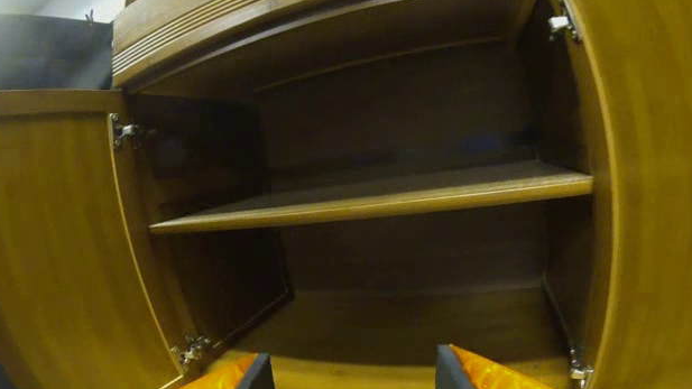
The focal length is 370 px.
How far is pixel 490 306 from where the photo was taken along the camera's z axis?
1.827ft

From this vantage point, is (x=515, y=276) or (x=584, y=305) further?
(x=515, y=276)

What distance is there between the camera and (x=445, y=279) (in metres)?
0.654

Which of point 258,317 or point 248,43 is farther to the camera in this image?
point 258,317

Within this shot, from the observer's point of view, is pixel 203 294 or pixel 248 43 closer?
pixel 248 43

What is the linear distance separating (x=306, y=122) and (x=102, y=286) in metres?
0.500

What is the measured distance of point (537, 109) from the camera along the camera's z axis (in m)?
0.460

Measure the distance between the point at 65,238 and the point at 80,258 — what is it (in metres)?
0.035

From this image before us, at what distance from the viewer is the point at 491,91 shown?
56.8cm

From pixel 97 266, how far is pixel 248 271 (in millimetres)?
321

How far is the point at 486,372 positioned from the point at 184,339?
0.513 meters

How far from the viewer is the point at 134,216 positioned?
0.445m

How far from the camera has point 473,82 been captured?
0.576 metres

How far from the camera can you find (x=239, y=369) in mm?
132

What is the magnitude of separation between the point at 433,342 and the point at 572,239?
0.885 feet

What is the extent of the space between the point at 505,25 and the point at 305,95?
1.342 feet

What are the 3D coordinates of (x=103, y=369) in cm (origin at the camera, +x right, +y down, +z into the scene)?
(-32.2, 26.0, 34.2)

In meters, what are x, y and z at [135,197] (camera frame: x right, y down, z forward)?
(-0.301, 0.004, 0.451)

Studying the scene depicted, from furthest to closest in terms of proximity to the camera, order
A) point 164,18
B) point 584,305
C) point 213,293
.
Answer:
point 213,293 > point 164,18 > point 584,305

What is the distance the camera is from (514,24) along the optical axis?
41.0 cm

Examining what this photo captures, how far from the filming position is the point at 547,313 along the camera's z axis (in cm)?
47.0

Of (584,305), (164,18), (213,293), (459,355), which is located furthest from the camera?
(213,293)

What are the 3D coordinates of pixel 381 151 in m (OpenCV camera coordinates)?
(0.067, -0.090, 0.663)
